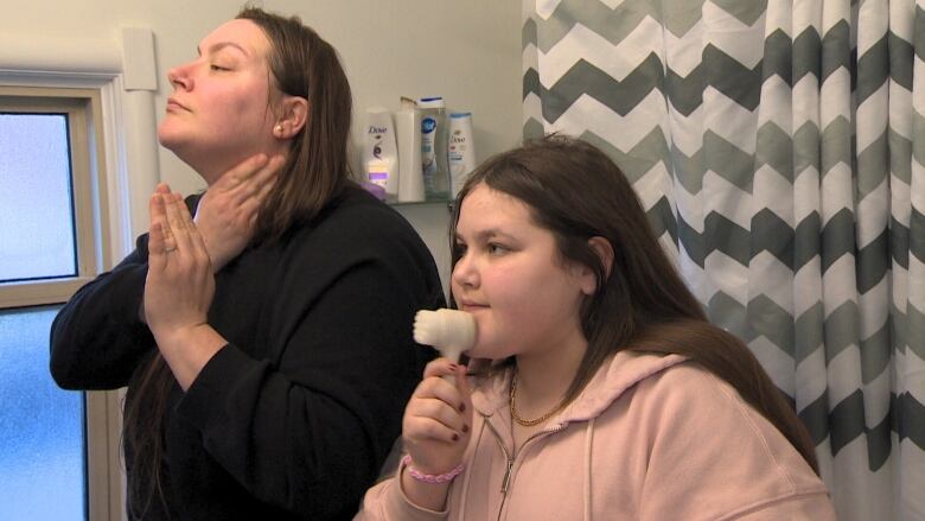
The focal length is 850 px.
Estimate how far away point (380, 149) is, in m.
1.700
